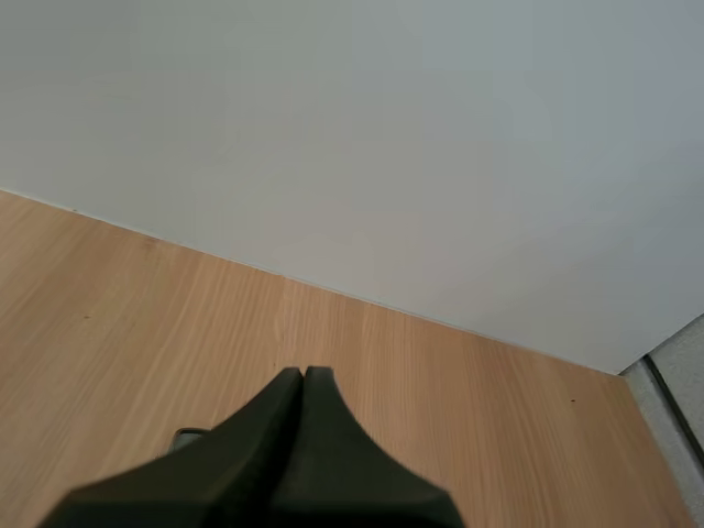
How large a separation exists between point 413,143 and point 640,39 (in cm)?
15.3

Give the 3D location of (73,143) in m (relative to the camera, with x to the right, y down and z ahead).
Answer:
(-0.224, -0.099, 0.335)

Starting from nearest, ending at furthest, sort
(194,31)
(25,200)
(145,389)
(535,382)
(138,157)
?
(194,31) < (145,389) < (138,157) < (25,200) < (535,382)

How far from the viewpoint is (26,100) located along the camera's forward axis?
313 millimetres

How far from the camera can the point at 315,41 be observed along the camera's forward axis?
272 millimetres

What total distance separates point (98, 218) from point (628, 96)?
43.6 centimetres

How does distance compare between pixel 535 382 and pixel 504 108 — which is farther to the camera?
pixel 535 382

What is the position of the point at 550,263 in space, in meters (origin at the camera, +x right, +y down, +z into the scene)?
(0.178, -0.005, 0.386)

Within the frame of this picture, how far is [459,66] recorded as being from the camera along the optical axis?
0.277 meters

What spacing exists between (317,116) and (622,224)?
0.265 metres

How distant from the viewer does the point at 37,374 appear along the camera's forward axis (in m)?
0.281

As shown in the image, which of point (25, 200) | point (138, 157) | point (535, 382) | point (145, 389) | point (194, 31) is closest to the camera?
point (194, 31)

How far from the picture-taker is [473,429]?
37.1 centimetres

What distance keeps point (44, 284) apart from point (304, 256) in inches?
8.15

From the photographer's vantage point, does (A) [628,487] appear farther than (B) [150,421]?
Yes

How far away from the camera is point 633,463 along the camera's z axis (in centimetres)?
40.8

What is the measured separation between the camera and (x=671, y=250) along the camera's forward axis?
0.369m

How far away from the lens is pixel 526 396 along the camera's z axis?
0.420 metres

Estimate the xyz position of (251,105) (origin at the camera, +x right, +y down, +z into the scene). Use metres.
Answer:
(-0.074, -0.117, 0.303)

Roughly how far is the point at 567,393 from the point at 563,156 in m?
0.258

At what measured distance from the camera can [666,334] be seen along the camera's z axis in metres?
0.445

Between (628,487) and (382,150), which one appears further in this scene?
(628,487)

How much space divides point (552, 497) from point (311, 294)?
0.272 metres
